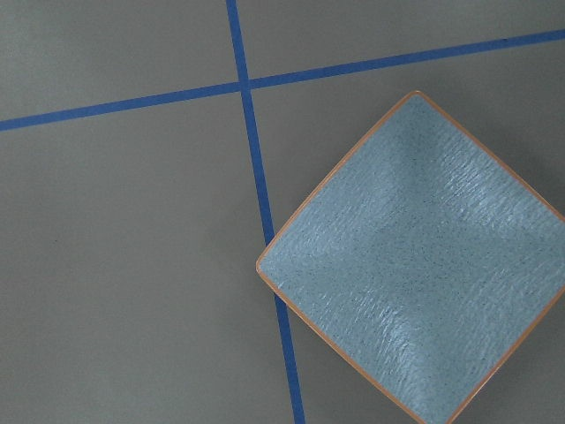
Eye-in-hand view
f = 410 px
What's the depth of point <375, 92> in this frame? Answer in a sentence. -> Point <375, 92> is at a depth of 412 mm.
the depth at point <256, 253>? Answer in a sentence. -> From where the picture was taken, point <256, 253> is about 405 mm away.
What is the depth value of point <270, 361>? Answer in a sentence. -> Point <270, 361> sits 400 mm from the camera.
